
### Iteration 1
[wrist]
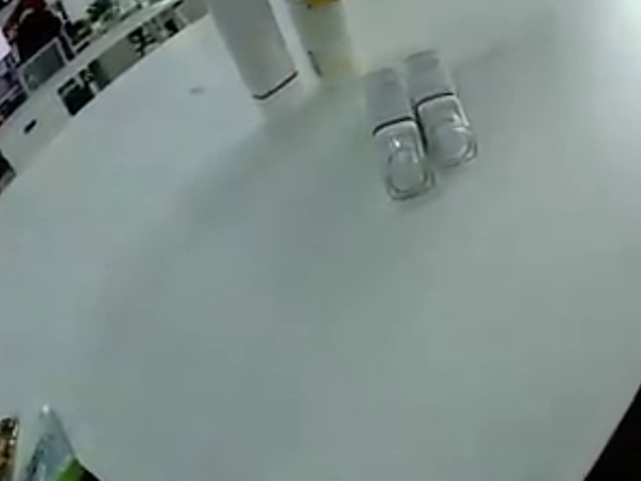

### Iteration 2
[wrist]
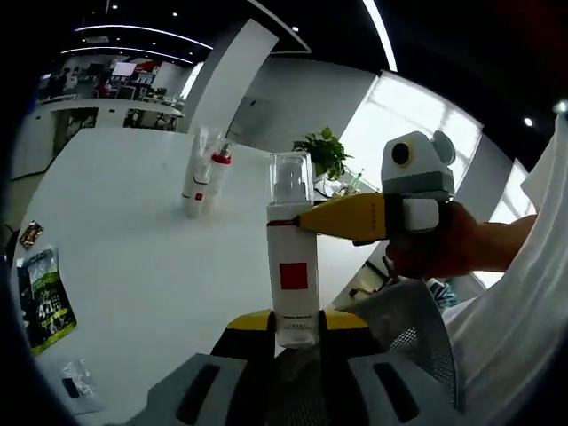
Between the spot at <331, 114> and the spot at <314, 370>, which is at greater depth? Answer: The spot at <331, 114>
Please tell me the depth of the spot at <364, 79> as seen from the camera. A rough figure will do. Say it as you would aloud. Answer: Two thousand seventy-nine millimetres
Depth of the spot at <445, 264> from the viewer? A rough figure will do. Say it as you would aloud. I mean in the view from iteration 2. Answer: One hundred forty-five millimetres
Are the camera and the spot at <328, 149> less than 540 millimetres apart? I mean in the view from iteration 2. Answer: No
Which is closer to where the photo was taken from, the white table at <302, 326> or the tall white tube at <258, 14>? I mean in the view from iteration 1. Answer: The white table
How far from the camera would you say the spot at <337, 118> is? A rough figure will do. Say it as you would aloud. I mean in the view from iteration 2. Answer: Two thousand three hundred ninety-four millimetres
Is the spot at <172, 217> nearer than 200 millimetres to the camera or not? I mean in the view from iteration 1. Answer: No
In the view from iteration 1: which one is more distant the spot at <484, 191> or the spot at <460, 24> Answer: The spot at <460, 24>
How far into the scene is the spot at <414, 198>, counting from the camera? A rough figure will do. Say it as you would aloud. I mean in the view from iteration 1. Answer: Two hundred fifty-eight millimetres
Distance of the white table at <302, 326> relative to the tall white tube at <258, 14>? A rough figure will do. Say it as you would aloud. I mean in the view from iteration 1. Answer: Two hundred forty-nine millimetres
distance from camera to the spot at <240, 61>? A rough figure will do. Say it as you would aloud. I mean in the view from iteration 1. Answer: Three hundred fifty-six millimetres
